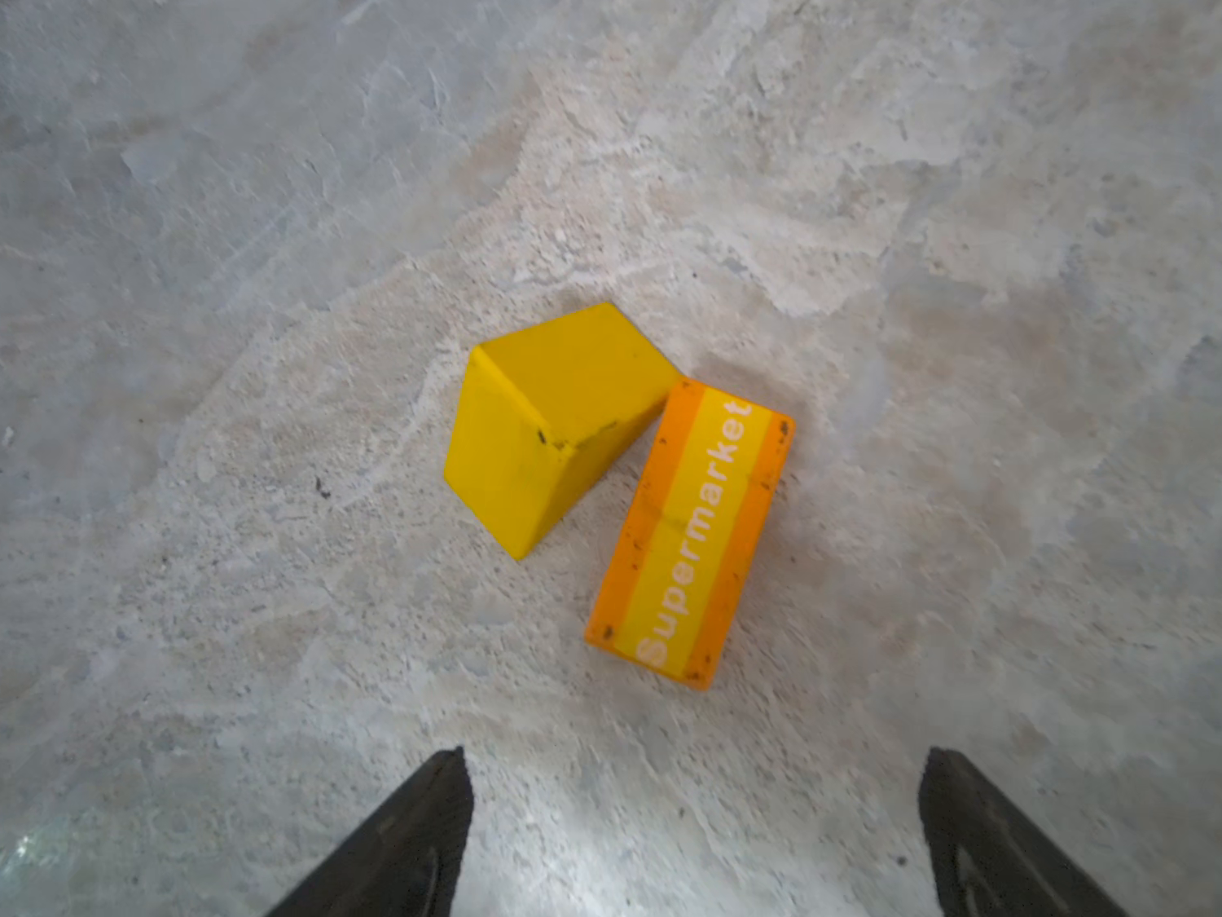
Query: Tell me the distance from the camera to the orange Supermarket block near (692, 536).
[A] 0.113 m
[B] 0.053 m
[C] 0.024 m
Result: A
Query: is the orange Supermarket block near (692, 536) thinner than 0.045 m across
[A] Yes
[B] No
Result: A
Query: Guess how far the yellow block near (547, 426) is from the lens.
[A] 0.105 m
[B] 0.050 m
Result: A
